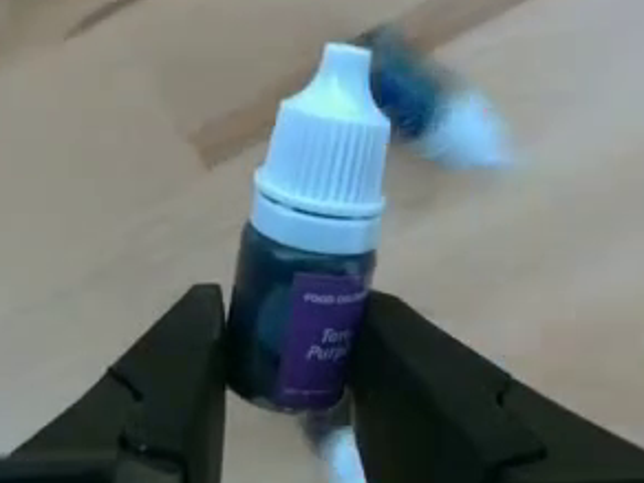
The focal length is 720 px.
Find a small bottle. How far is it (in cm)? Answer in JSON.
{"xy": [318, 184], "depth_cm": 8.9}
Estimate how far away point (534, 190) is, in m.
0.19
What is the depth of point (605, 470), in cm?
5.8
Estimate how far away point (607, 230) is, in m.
0.20
